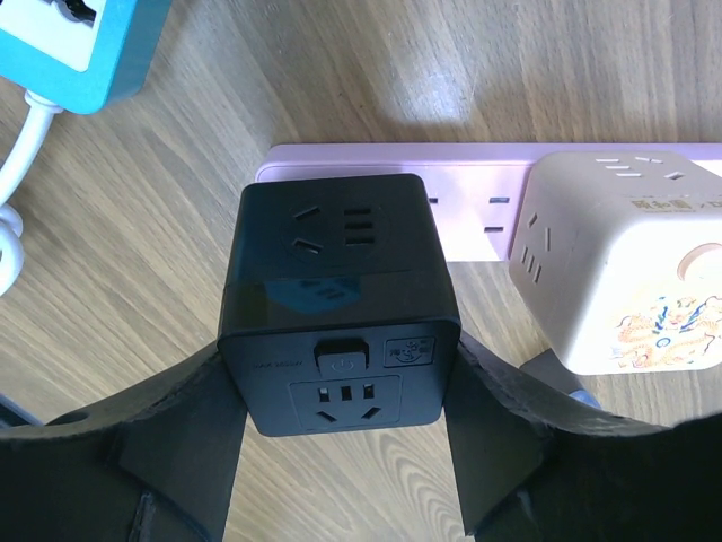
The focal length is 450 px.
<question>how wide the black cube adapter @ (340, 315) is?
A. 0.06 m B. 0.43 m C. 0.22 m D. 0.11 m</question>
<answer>A</answer>
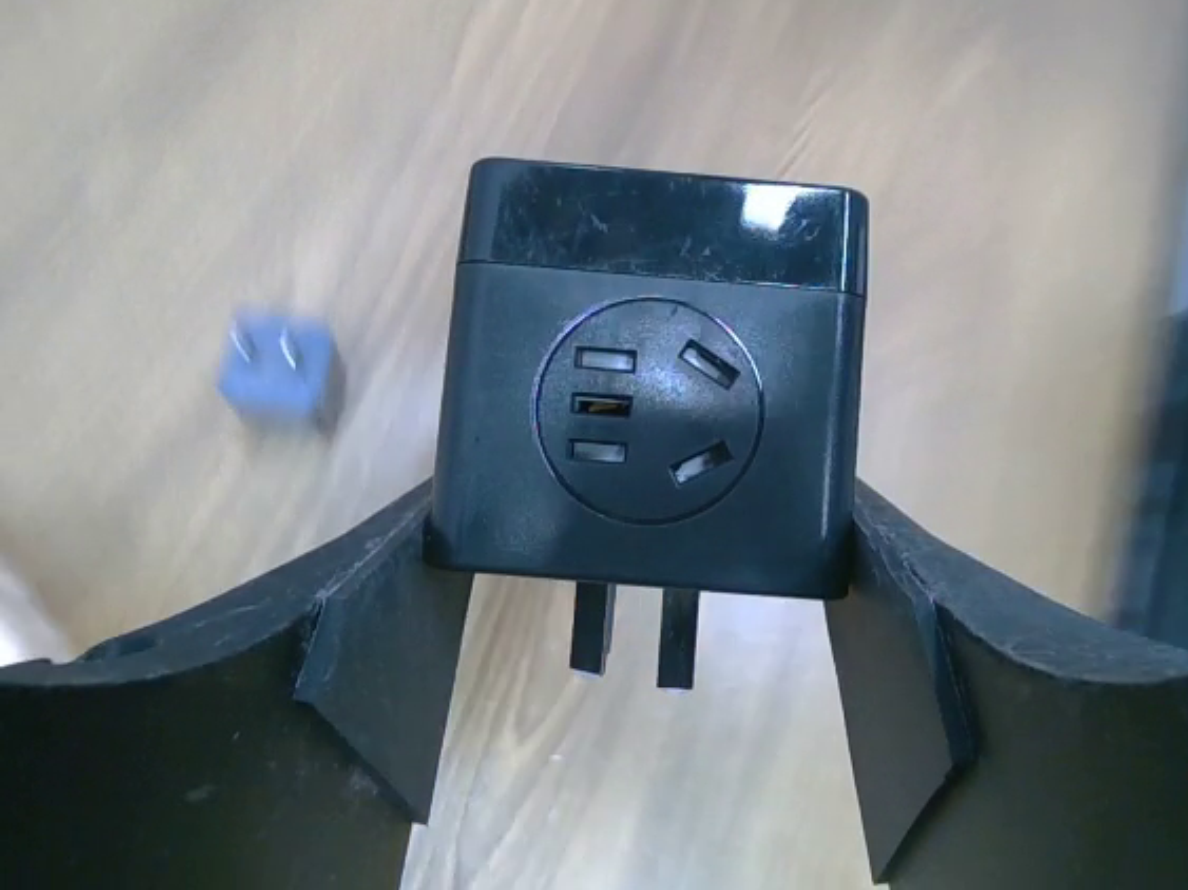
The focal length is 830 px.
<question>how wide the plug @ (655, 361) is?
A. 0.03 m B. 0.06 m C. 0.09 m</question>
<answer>B</answer>
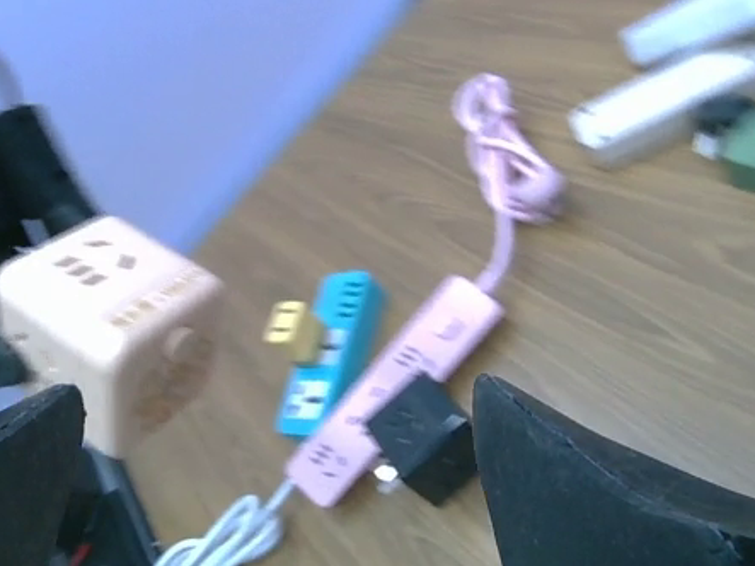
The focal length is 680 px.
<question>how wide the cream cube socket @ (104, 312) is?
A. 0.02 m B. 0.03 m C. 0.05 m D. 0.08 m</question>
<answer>D</answer>
